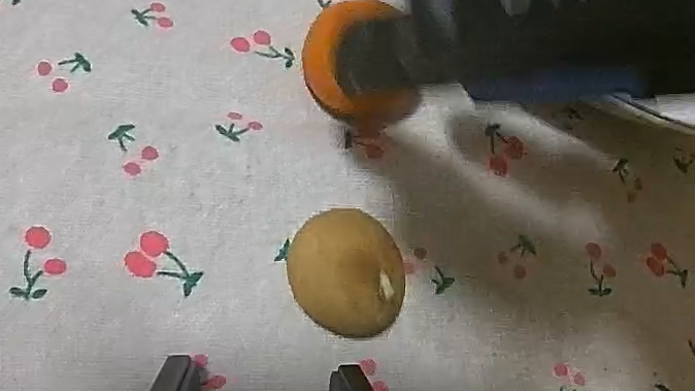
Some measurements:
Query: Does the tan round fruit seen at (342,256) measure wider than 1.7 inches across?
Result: No.
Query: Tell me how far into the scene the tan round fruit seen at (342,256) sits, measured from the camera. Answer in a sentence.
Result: It's roughly 7.2 inches from the lens.
